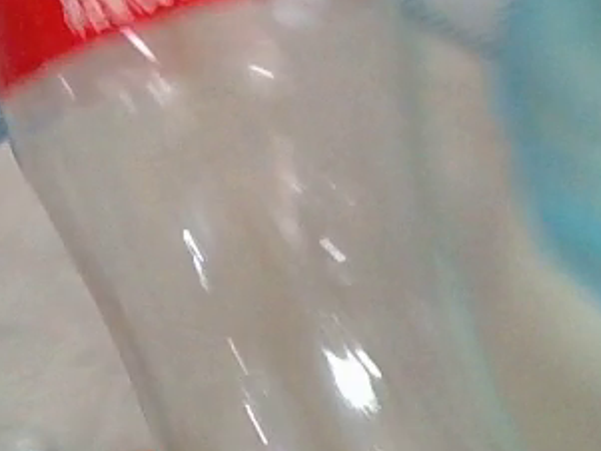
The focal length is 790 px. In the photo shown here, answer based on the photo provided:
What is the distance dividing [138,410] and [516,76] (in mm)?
329

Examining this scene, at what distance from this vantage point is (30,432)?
1.560 ft

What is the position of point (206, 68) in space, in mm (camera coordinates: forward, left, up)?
(97, 12, 19)

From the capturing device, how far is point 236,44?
0.097 meters

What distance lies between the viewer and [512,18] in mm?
277

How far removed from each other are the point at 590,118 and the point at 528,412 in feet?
0.645

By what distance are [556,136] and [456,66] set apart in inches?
18.21

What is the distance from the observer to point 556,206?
244 millimetres

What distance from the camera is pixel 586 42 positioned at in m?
0.236

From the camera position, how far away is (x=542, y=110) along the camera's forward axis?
0.247 metres

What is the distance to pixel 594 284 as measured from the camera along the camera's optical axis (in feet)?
0.797

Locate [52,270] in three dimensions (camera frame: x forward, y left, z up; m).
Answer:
(0.561, 0.182, -0.033)

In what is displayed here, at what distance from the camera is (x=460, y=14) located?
716 millimetres

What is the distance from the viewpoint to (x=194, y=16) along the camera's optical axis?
93mm

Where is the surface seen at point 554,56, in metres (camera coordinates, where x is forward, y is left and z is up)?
(0.243, -0.074, 0.050)
